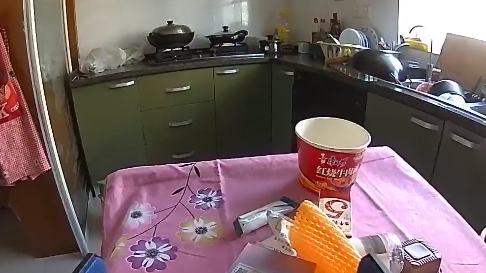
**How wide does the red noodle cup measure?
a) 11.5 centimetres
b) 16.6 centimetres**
a)

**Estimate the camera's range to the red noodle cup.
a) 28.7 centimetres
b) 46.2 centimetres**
b)

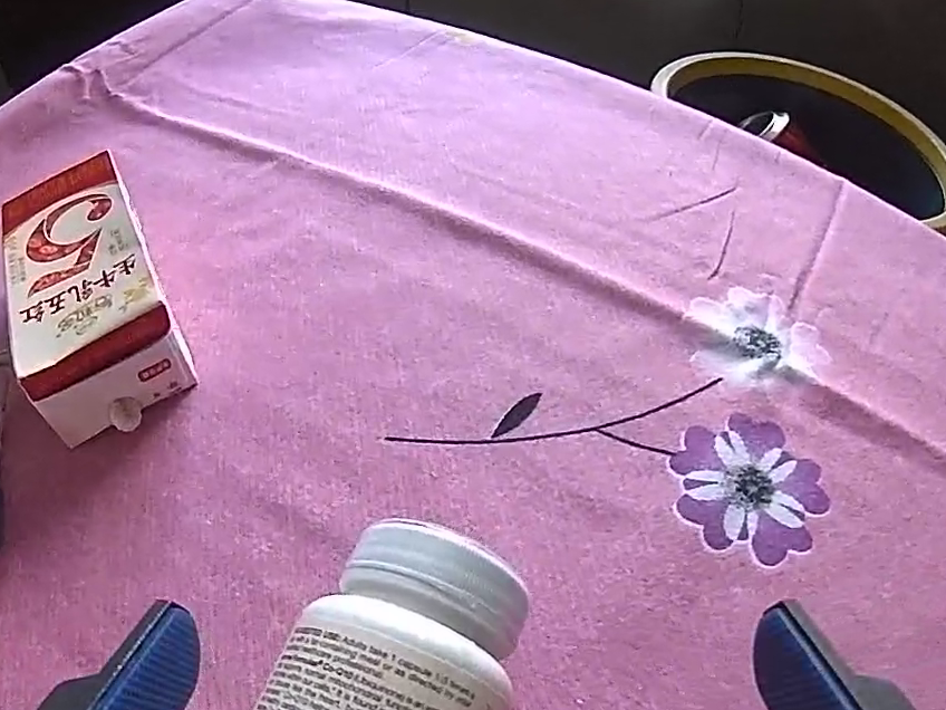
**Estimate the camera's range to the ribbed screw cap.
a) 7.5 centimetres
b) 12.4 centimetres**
b)

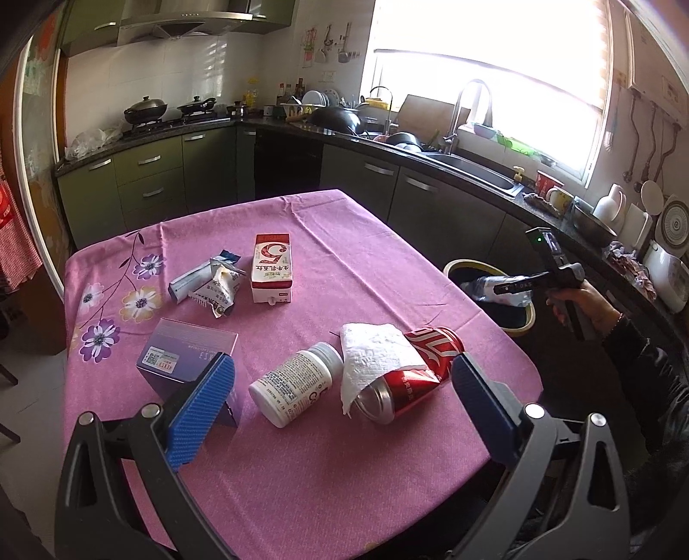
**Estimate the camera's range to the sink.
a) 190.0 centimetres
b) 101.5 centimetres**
b)

